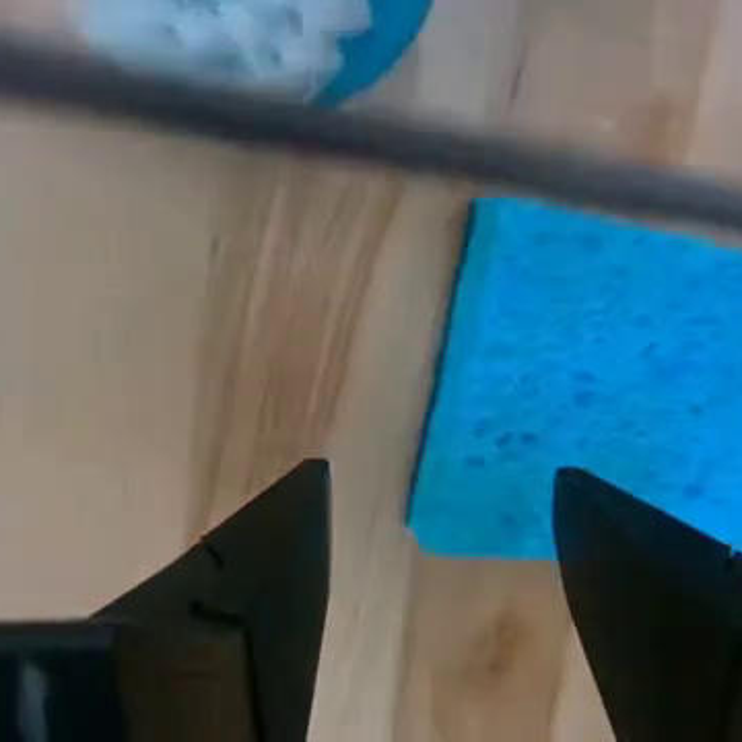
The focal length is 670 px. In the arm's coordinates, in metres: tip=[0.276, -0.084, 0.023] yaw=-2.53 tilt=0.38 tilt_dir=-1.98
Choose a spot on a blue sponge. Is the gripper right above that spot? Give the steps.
Blue sponge: at (681, 363)
Spot straight below the gripper: (419, 468)
Error right in the picture ~ 0.053 m
Error up in the picture ~ 0.018 m
Picture right, in the arm's axes = (cos(yaw), sin(yaw)) = (cos(-2.53), sin(-2.53)) = (-0.819, -0.574)
Picture up, in the arm's axes = (-sin(yaw), cos(yaw)) = (0.574, -0.819)
Move = error right * picture right + error up * picture up = 0.053 * (-0.819, -0.574) + 0.018 * (0.574, -0.819) = (-0.033, -0.045) m
Goal = tip + move = (0.276, -0.084) + (-0.033, -0.045) = (0.243, -0.129) m
Distance to move = sqrt((-0.033)**2 + (-0.045)**2) = 0.056 m
Lined up (within 0.02 m)? 0.056 >= 0.02, so no
